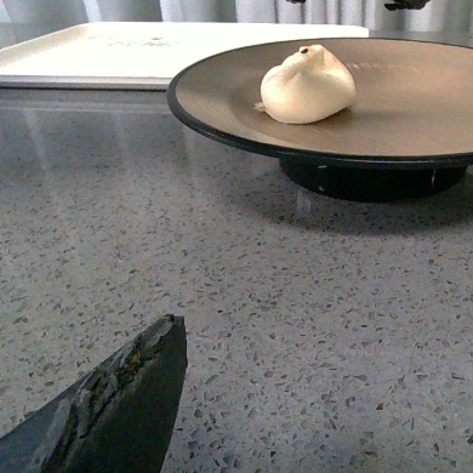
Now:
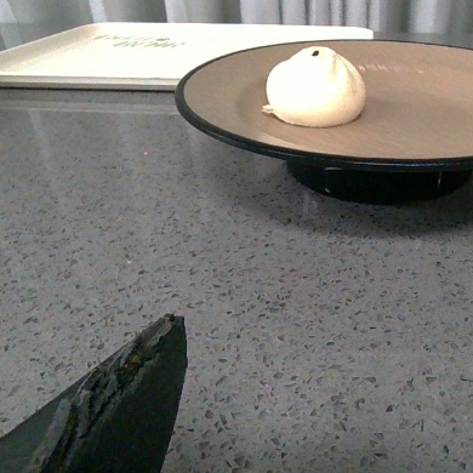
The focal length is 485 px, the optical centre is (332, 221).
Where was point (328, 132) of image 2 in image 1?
[320, 130]
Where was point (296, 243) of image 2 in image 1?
[288, 241]
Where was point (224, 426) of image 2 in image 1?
[214, 425]
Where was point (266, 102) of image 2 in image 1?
[258, 100]
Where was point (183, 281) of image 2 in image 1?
[174, 280]
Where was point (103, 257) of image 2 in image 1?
[94, 257]
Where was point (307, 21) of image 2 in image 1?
[303, 20]
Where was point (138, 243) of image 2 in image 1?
[130, 242]
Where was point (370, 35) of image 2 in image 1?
[365, 34]
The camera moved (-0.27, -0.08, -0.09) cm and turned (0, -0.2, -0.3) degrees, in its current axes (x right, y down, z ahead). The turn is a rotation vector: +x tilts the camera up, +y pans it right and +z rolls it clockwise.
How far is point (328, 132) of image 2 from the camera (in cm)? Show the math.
Same point in image 1: (320, 130)
Lens distortion: small
Corrected for the turn = (320, 130) rotated by (0, 0.2, 0.3) degrees = (322, 130)
Shift in x = 322 − 328 = -6 px, too small to triangulate
Depth ≈ 27.1 cm
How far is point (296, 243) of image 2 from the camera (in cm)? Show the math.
Same point in image 1: (288, 241)
Lens distortion: small
Corrected for the turn = (288, 241) rotated by (0, 0.2, 0.3) degrees = (290, 241)
Shift in x = 290 − 296 = -6 px, too small to triangulate
Depth ≈ 22.0 cm
